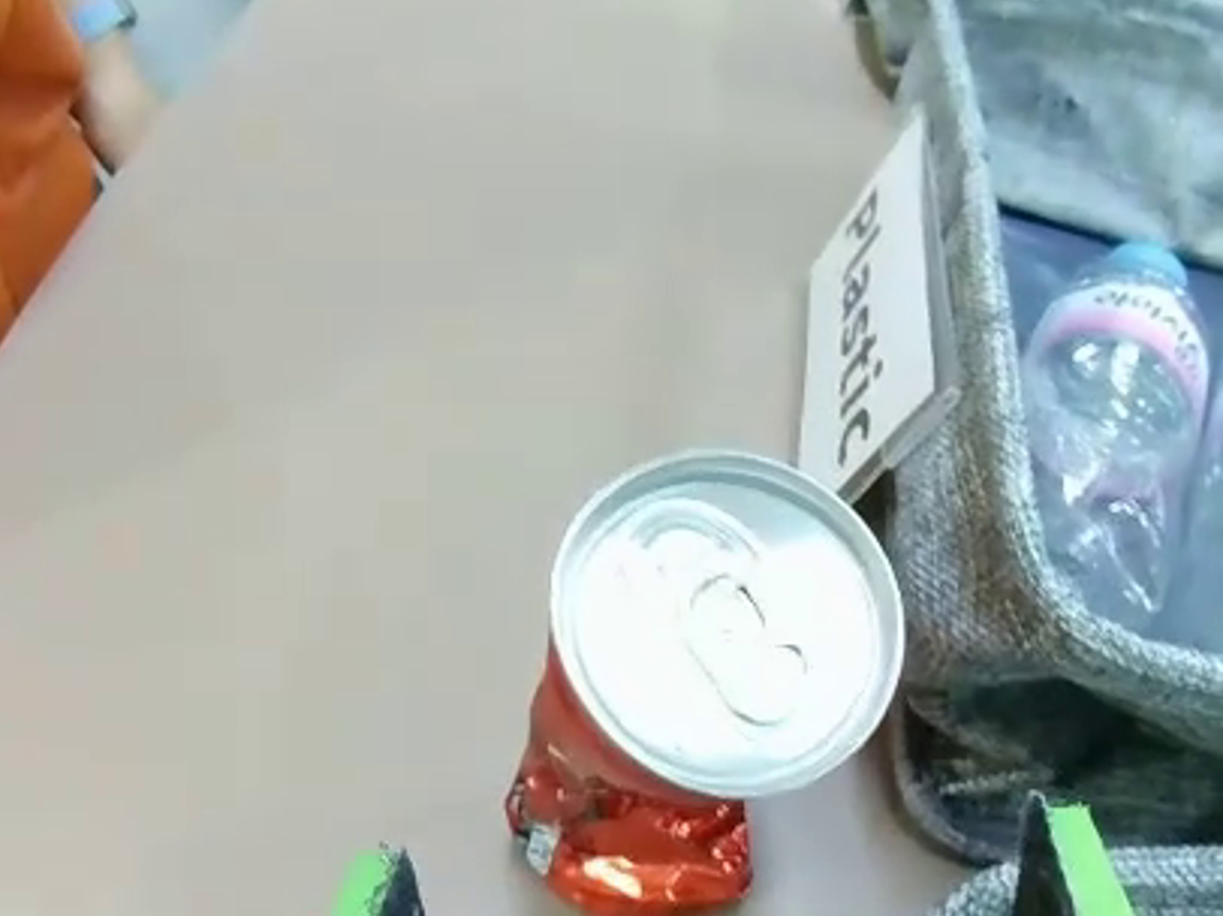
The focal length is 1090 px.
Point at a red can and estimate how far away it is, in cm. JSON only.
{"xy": [727, 631], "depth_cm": 15.4}
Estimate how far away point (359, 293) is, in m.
0.37
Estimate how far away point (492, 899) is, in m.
0.25
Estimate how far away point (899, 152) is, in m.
0.30
